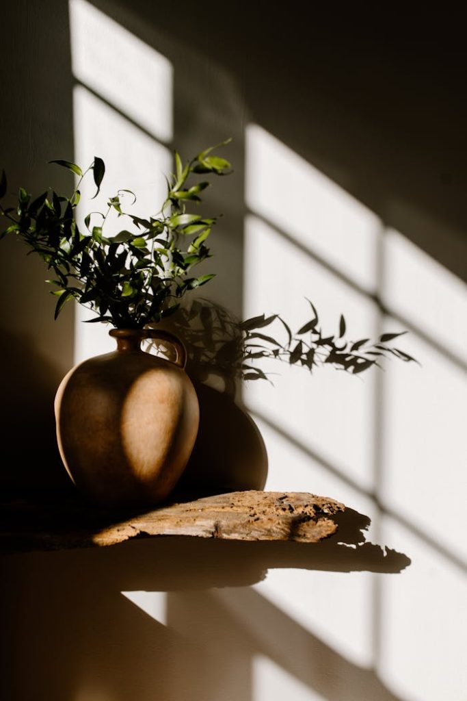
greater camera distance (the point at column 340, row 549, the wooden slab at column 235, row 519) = the point at column 340, row 549
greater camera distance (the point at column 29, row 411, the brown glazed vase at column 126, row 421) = the point at column 29, row 411
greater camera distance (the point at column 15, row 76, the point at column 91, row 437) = the point at column 15, row 76
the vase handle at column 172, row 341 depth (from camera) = 1.22 m
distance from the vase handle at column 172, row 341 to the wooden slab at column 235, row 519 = 0.29 m
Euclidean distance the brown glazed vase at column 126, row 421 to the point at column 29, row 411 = 0.27 m
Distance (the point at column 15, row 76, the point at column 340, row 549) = 0.96 m
